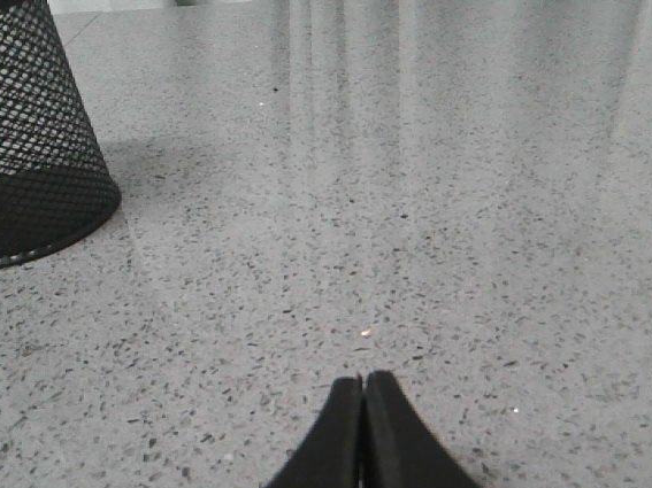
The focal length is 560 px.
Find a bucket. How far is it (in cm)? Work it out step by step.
Location: (40, 150)
Opposite edges: (57, 32), (57, 252)
Size in pixels = 252 − 32 = 220 px
Physical size ≈ 8.6 cm
Depth = focal length × physical size ÷ size in pixels = 560 × 8.6 ÷ 220 = 21.9 cm
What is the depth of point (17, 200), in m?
0.222
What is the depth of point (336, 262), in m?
0.219
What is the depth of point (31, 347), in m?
0.189
